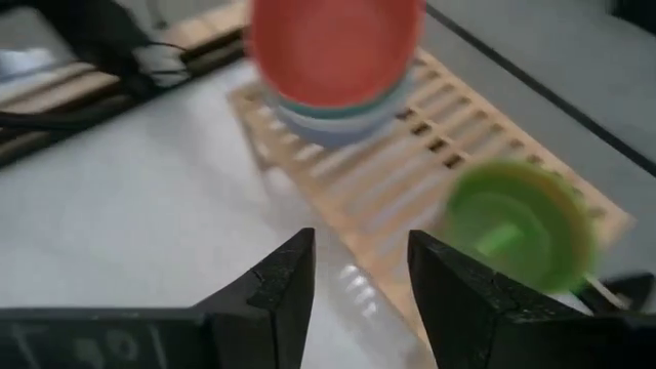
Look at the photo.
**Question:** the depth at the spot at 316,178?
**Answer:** 35.7 cm

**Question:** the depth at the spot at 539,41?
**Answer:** 187.6 cm

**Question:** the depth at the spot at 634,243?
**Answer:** 130.1 cm

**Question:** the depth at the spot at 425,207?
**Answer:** 35.0 cm

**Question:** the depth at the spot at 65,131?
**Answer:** 64.6 cm

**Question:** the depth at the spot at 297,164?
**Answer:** 36.5 cm

